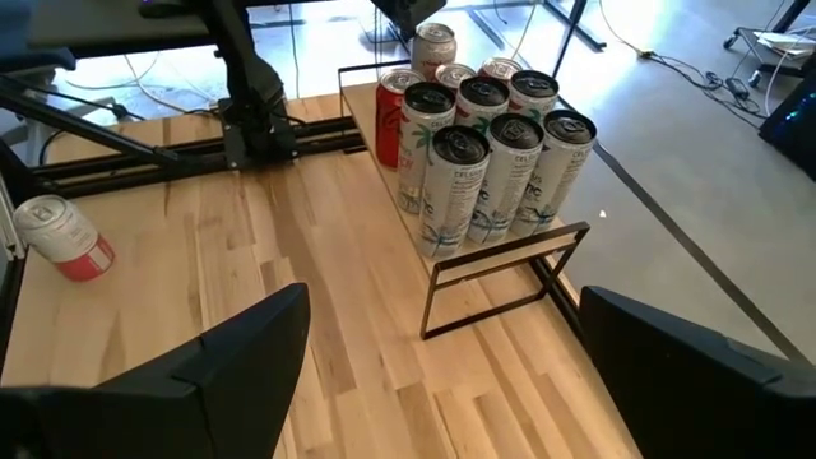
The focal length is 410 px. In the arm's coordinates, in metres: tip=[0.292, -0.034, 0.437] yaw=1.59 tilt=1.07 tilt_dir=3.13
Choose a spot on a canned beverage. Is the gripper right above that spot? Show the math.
Canned beverage: pixel (457, 154)
Where the gripper would land: below the picture
Error right in the picture ~ 0.035 m
Error up in the picture ~ 0.241 m
Picture right, in the arm's axes = (cos(yaw), sin(yaw)) = (cos(1.59), sin(1.59)) = (-0.019, 1.000)
Picture up, in the arm's axes = (-sin(yaw), cos(yaw)) = (-1.000, -0.019)
Move = error right * picture right + error up * picture up = 0.035 * (-0.019, 1.000) + 0.241 * (-1.000, -0.019) = (-0.242, 0.030) m
Goal = tip + move = (0.292, -0.034) + (-0.242, 0.030) = (0.050, -0.004) m
Length of the move = sqrt((-0.242)**2 + 0.030**2) = 0.244 m
Lined up (within 0.02 m)? 0.244 >= 0.02, so no
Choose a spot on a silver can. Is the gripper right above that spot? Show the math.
Silver can: pixel (429, 101)
Where the gripper would land: below the picture
Error right in the picture ~ 0.010 m
Error up in the picture ~ 0.323 m
Picture right, in the arm's axes = (cos(yaw), sin(yaw)) = (cos(1.59), sin(1.59)) = (-0.019, 1.000)
Picture up, in the arm's axes = (-sin(yaw), cos(yaw)) = (-1.000, -0.019)
Move = error right * picture right + error up * picture up = 0.010 * (-0.019, 1.000) + 0.323 * (-1.000, -0.019) = (-0.323, 0.004) m
Goal = tip + move = (0.292, -0.034) + (-0.323, 0.004) = (-0.031, -0.030) m
Length of the move = sqrt((-0.323)**2 + 0.004**2) = 0.323 m
Lined up (within 0.02 m)? 0.323 >= 0.02, so no
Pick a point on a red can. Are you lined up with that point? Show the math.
Red can: pixel (395, 82)
Where the gripper would land: below the picture
Error right in the picture ~ -0.027 m
Error up in the picture ~ 0.405 m
Picture right, in the arm's axes = (cos(yaw), sin(yaw)) = (cos(1.59), sin(1.59)) = (-0.019, 1.000)
Picture up, in the arm's axes = (-sin(yaw), cos(yaw)) = (-1.000, -0.019)
Move = error right * picture right + error up * picture up = -0.027 * (-0.019, 1.000) + 0.405 * (-1.000, -0.019) = (-0.404, -0.035) m
Goal = tip + move = (0.292, -0.034) + (-0.404, -0.035) = (-0.112, -0.069) m
Length of the move = sqrt((-0.404)**2 + (-0.035)**2) = 0.406 m
Lined up (within 0.02 m)? 0.406 >= 0.02, so no
